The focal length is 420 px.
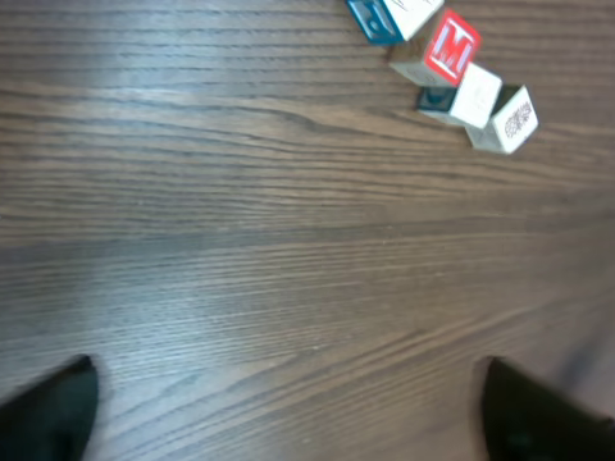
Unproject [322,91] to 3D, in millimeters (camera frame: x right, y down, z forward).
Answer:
(8, -77, 232)

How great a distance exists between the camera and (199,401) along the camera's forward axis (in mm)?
260

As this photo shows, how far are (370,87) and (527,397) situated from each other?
0.204 meters

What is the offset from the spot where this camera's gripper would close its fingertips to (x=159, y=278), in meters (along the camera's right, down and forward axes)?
(-0.074, -0.008, 0.127)

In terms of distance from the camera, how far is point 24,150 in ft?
0.571

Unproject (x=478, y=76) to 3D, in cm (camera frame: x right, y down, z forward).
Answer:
(9.6, -8.7, 24.1)

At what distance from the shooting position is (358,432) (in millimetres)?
342

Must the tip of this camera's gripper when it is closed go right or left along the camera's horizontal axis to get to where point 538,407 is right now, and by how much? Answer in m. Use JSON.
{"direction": "right", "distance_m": 0.046}

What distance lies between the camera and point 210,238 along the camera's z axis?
0.229 m

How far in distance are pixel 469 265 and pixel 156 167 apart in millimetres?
252

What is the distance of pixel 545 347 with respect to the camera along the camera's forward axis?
43.6cm

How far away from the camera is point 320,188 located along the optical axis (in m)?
0.252

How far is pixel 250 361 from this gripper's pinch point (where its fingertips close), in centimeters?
18.3

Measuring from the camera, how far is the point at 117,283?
212 millimetres

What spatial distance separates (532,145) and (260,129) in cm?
22.3

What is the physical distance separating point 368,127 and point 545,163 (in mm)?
176

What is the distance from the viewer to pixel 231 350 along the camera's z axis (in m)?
0.259

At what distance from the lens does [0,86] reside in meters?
0.163

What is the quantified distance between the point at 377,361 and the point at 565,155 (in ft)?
0.744

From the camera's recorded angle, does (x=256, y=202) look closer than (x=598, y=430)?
No

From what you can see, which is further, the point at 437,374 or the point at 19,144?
the point at 437,374

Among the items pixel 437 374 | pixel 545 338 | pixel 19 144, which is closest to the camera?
pixel 19 144

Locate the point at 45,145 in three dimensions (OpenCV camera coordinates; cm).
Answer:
(-11.7, -3.8, 17.7)

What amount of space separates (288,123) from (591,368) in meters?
0.487

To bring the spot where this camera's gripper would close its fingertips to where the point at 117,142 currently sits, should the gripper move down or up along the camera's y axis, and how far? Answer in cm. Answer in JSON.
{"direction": "up", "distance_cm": 7.5}

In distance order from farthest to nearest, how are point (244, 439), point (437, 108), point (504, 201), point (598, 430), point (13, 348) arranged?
point (504, 201) → point (244, 439) → point (437, 108) → point (13, 348) → point (598, 430)
